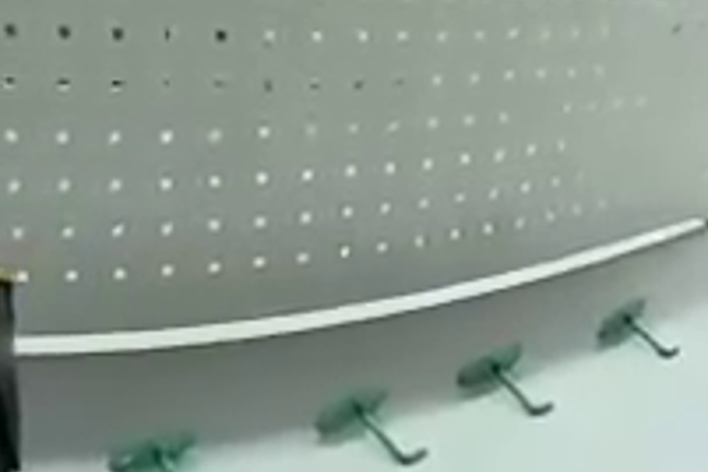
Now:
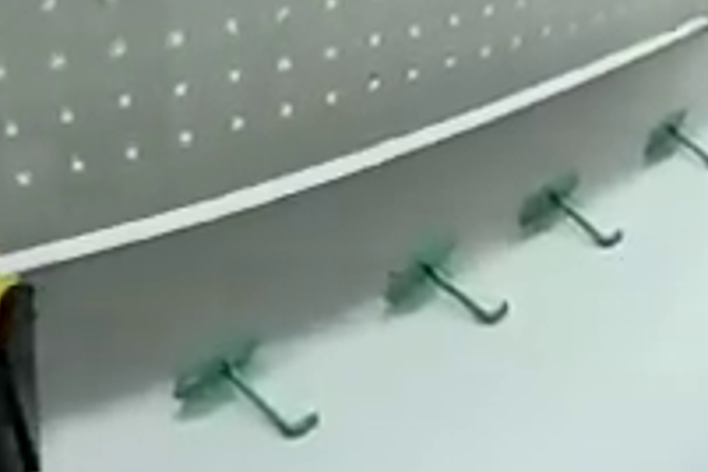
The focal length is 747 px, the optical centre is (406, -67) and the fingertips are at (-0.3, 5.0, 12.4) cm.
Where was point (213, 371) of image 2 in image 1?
[145, 456]
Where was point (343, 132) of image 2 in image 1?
[309, 289]
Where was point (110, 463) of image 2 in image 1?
out of view
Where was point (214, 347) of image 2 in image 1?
[151, 435]
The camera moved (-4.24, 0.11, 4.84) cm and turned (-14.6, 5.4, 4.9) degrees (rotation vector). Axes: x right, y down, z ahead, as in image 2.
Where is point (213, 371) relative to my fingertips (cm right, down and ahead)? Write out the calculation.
Same point in image 1: (145, 456)
Lens distortion: too large to triangulate
Depth ≈ 23.9 cm
Right of the camera ≈ -7.3 cm
Down from the camera ≈ 16.5 cm
Offset = (right, down, depth) - fingertips = (-7.3, 16.5, 23.9) - (-0.3, 5.0, 12.4) = (-7.0, 11.5, 11.5) cm
Between the fingers? no
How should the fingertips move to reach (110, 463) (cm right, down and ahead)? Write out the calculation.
Same point in image 1: out of view, so can't triangulate
Depth ≈ 19.7 cm
Right of the camera ≈ -10.3 cm
Down from the camera ≈ 18.5 cm
Offset = (right, down, depth) - fingertips = (-10.3, 18.5, 19.7) - (-0.3, 5.0, 12.4) = (-10.0, 13.5, 7.3) cm
Between the fingers? no
